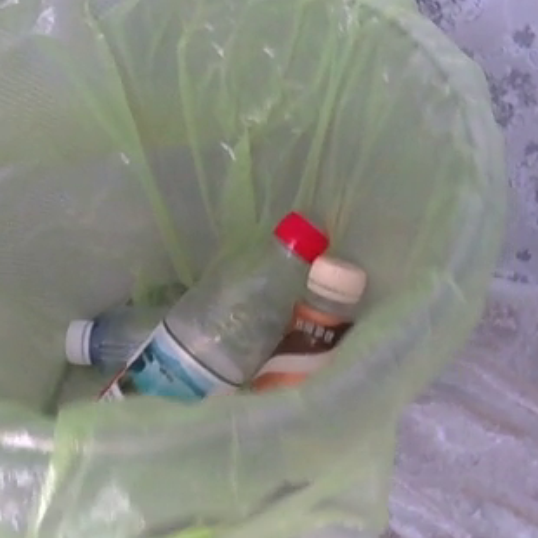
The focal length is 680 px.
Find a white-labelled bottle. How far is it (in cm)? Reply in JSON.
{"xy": [226, 325], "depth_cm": 40.7}
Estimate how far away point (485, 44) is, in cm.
40.5
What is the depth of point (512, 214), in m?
0.505
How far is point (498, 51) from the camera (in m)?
0.406
